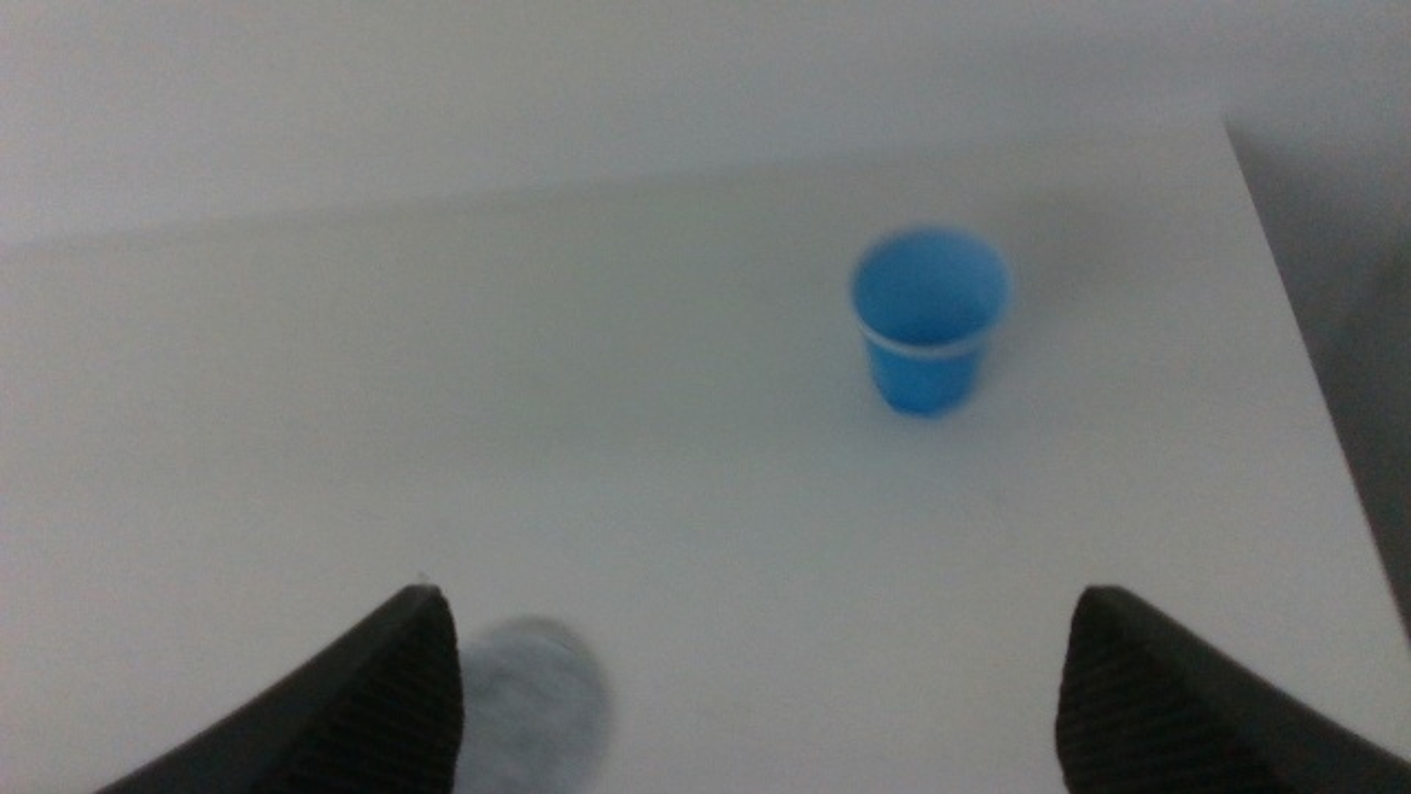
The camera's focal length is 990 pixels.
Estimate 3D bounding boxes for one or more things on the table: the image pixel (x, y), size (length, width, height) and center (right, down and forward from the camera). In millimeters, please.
blue plastic cup: [929, 301]; [67, 65, 78]; [104, -25, 469] mm

